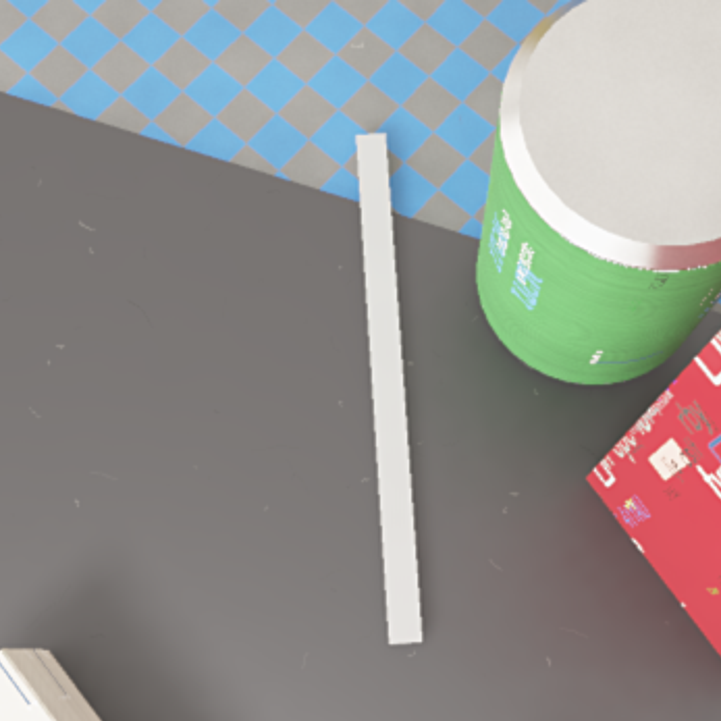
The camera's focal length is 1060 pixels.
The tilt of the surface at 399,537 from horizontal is 0 degrees.
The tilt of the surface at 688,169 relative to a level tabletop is 0 degrees.
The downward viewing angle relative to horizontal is 74 degrees.
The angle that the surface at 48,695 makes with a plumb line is 1 degree.
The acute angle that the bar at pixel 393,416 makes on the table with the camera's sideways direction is 87 degrees.
